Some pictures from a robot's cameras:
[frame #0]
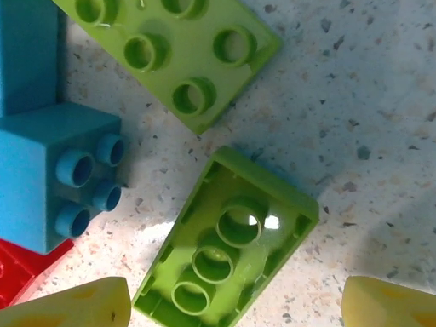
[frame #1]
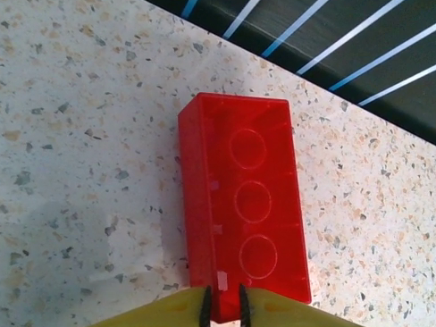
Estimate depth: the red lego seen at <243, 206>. about 0.114 m
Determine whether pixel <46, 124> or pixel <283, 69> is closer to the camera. pixel <46, 124>
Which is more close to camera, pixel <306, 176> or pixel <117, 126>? pixel <117, 126>
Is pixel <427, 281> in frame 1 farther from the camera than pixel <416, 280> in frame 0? yep
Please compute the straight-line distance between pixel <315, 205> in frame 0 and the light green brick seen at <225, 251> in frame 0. about 0.029 m
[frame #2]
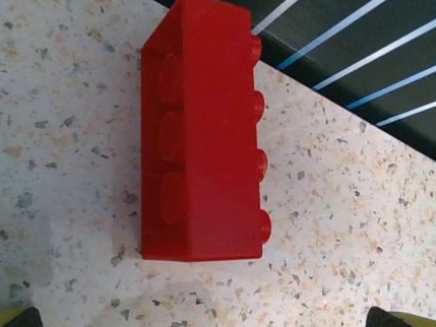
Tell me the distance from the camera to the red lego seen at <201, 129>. about 0.093 m
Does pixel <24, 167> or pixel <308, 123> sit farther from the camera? pixel <308, 123>
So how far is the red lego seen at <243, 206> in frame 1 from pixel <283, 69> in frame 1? about 0.065 m
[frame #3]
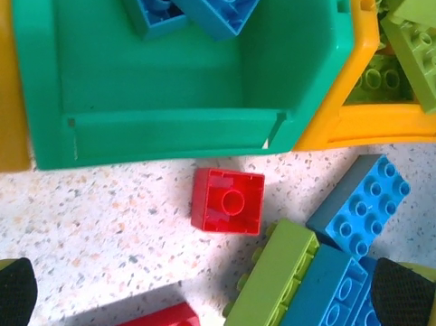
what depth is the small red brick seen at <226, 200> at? about 0.185 m
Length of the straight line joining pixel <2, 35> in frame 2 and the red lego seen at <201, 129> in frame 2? about 0.060 m
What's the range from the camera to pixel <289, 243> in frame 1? about 0.113 m
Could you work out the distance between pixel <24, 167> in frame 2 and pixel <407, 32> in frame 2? about 0.119 m
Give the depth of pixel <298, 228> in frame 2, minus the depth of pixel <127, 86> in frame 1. 0.022 m
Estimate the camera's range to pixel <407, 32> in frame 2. about 0.127 m
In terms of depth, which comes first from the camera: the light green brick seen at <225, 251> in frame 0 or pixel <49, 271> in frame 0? the light green brick seen at <225, 251> in frame 0
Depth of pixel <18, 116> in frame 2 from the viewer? about 0.101 m
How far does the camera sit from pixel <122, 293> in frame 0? about 0.087 m
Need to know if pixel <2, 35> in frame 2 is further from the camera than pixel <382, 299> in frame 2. nope
